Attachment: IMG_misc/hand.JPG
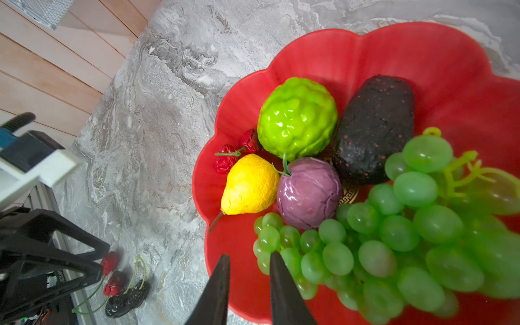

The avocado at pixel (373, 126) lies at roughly 128 mm from the camera.
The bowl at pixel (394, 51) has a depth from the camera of 153 mm.
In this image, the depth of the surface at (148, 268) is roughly 249 mm.
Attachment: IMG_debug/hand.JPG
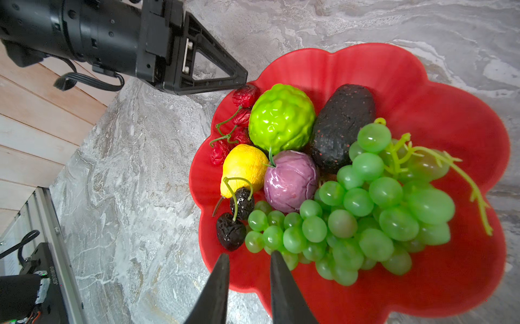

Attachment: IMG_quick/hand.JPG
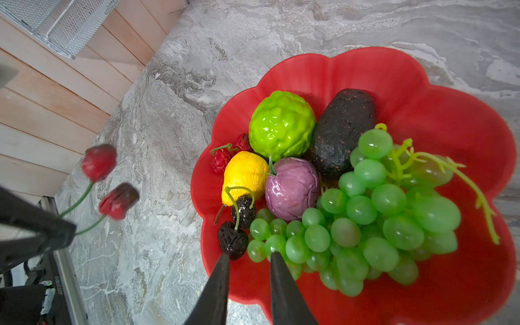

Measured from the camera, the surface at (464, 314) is 97 mm away.
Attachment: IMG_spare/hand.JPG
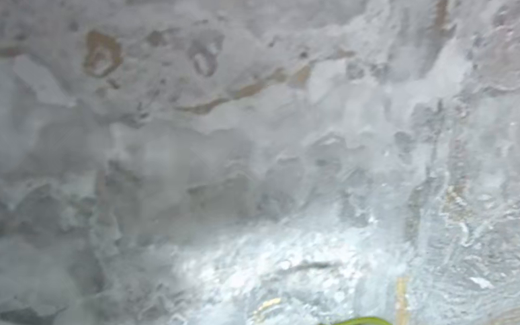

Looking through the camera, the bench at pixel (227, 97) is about 118 mm away.
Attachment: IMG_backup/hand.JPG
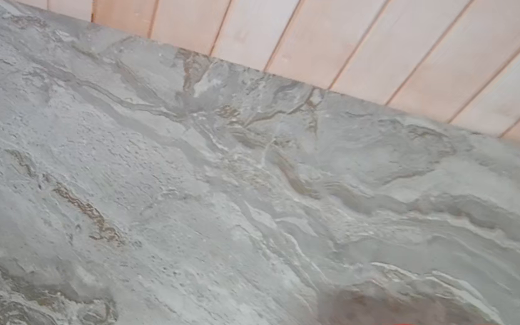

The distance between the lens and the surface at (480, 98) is 578 mm.
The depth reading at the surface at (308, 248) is 378 mm.
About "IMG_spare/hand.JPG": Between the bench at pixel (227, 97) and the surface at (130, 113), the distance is 22 mm.
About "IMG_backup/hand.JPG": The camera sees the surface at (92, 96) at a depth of 381 mm.
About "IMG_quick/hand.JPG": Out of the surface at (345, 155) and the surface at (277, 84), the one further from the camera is the surface at (277, 84).
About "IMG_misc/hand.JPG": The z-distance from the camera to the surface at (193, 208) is 246 mm.
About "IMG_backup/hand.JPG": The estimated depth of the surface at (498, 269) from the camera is 452 mm.
